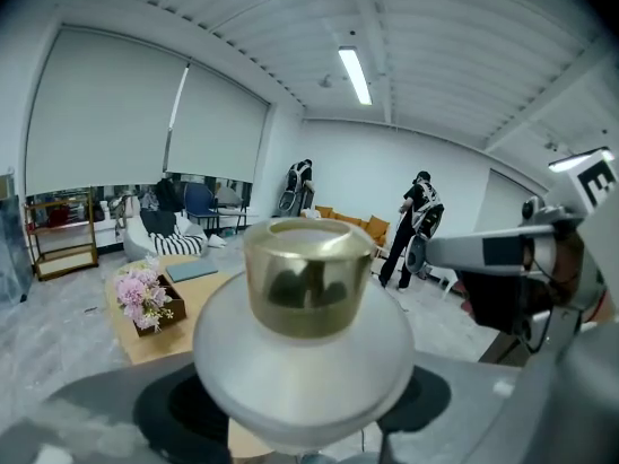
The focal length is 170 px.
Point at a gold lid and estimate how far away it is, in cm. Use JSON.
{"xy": [305, 271], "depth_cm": 6.7}
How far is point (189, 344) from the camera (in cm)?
39.2
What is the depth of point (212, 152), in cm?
225.1
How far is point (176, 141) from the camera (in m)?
1.75
